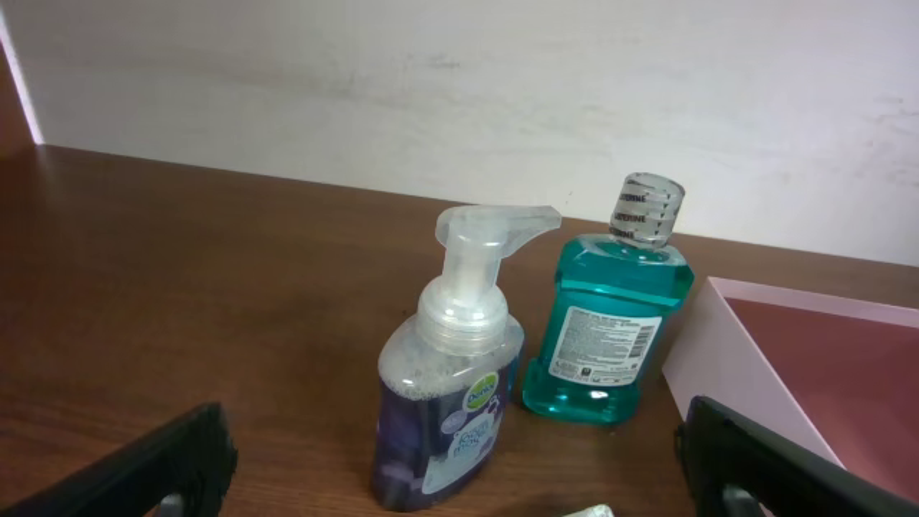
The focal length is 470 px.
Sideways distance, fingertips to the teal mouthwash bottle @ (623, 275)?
Right: 3.6 inches.
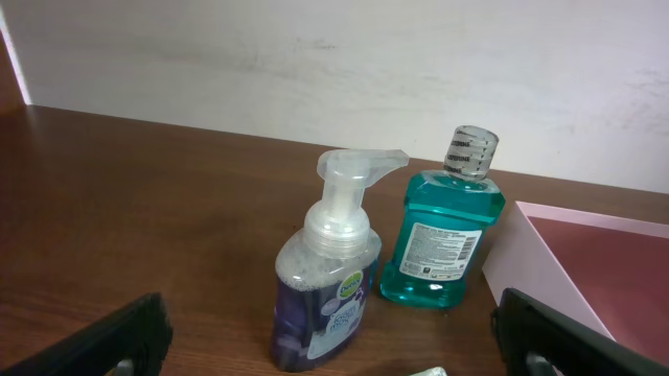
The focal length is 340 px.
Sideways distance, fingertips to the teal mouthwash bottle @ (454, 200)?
Right: 3.6 inches.
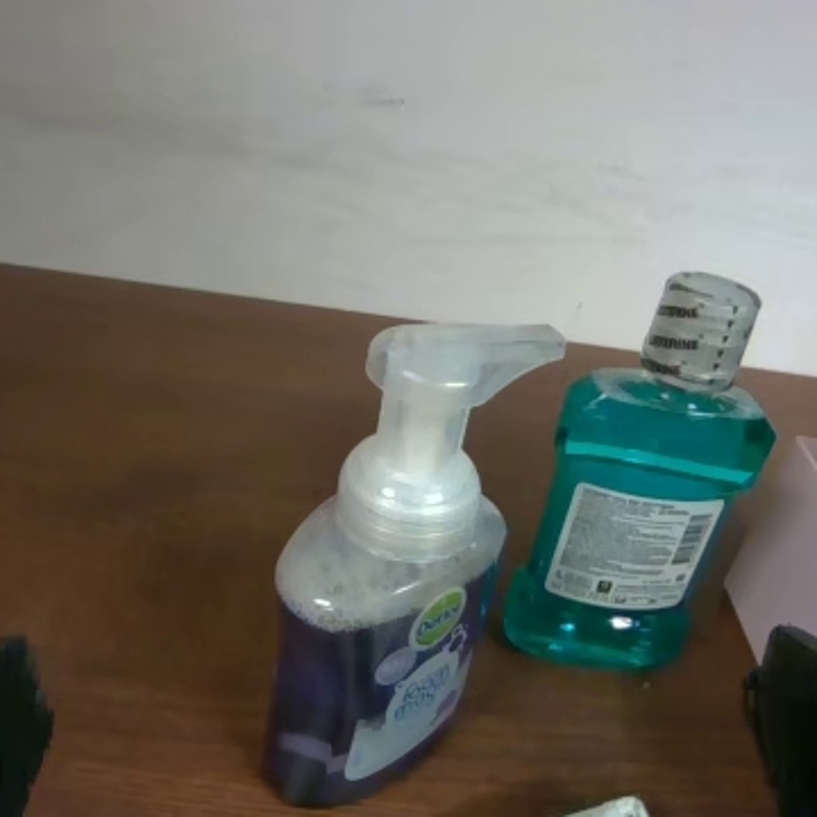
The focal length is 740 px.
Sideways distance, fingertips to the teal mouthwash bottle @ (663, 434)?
Right: 3.6 inches.
